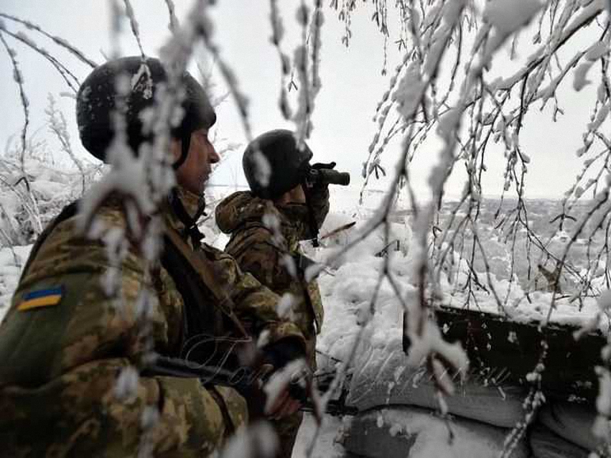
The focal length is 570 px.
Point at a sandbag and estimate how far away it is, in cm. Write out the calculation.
Position in the image: (422, 391)
Endpoints: (352, 376), (522, 409)
Size in the image = √((522 - 352)² + (409 - 376)²) = 173 px
True size ≈ 60.7 cm
Distance from the camera = focal length · true size / size in the image = 570 · 60.7 / 173 = 200.0 cm
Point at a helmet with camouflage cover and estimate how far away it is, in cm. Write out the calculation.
Position in the image: (136, 104)
Endpoints: (76, 105), (210, 104)
Size in the image = √((210 - 76)² + (105 - 104)²) = 134 px
True size ≈ 27.3 cm
Distance from the camera = focal length · true size / size in the image = 570 · 27.3 / 134 = 116.1 cm
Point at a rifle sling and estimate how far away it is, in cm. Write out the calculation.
Position in the image: (205, 278)
Endpoints: (170, 229), (247, 335)
Size in the image = √((247 - 170)² + (335 - 229)²) = 131 px
True size ≈ 27.5 cm
Distance from the camera = focal length · true size / size in the image = 570 · 27.5 / 131 = 119.7 cm
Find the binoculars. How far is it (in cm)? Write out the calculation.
Position in the image: (326, 175)
Endpoints: (306, 173), (349, 177)
Size in the image = √((349 - 306)² + (177 - 173)²) = 43 px
True size ≈ 15.1 cm
Distance from the camera = focal length · true size / size in the image = 570 · 15.1 / 43 = 200.2 cm
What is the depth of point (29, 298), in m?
0.918
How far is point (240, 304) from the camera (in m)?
1.452
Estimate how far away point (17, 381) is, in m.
0.875
